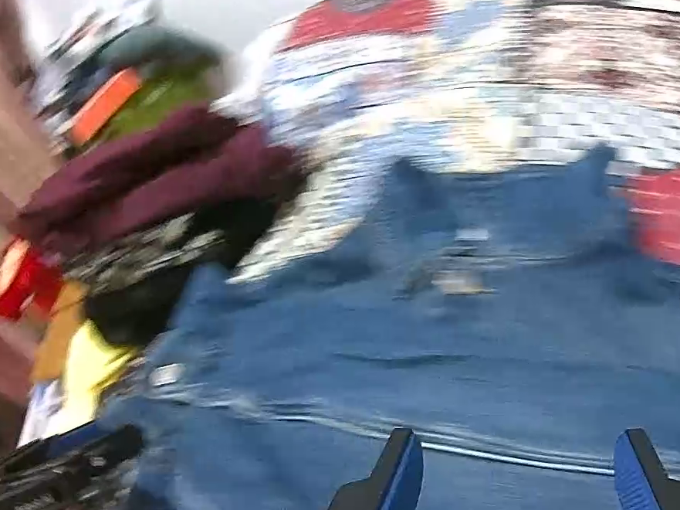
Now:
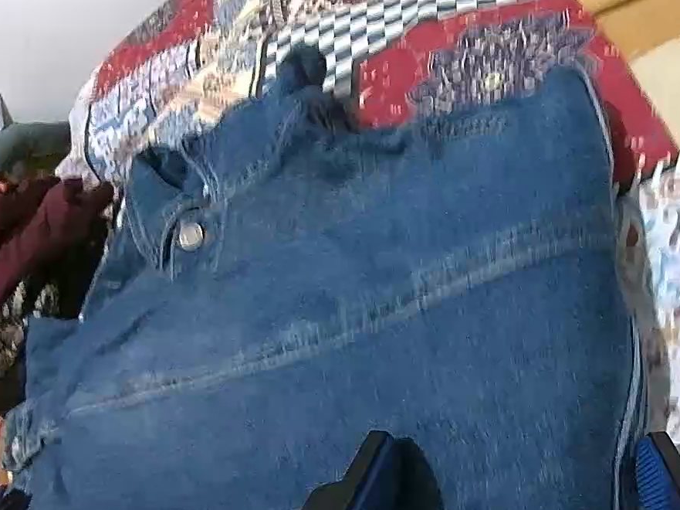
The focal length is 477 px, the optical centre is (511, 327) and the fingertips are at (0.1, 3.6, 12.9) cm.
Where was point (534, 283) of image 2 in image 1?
out of view
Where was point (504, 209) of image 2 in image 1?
out of view
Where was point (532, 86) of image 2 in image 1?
out of view
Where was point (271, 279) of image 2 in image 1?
[563, 377]
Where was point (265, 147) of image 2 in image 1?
[568, 234]
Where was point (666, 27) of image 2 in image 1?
out of view
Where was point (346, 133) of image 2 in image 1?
[635, 251]
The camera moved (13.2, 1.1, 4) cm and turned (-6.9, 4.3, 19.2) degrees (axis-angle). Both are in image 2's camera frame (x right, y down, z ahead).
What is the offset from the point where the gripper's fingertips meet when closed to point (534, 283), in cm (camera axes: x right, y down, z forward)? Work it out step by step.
Match in image 1: out of view, so can't triangulate
Depth by eye ~ 14.0 cm
Right of the camera = (x - centre x) * depth / focal length = (534 - 511) * 14.0 / 477 = 0.7 cm
Down from the camera = (y - centre y) * depth / focal length = (283 - 327) * 14.0 / 477 = -1.3 cm
From the fingertips = (right, down, depth) - fingertips = (0.7, -1.3, 14.0) - (0.1, 3.6, 12.9) = (0.6, -4.9, 1.1) cm
Between the fingers? no
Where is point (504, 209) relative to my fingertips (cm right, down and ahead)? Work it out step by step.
Match in image 1: out of view, so can't triangulate
Depth by eye ~ 15.8 cm
Right of the camera = (x - centre x) * depth / focal length = (504 - 511) * 15.8 / 477 = -0.2 cm
Down from the camera = (y - centre y) * depth / focal length = (209 - 327) * 15.8 / 477 = -3.9 cm
From the fingertips = (right, down, depth) - fingertips = (-0.2, -3.9, 15.8) - (0.1, 3.6, 12.9) = (-0.3, -7.5, 2.9) cm
Between the fingers? no
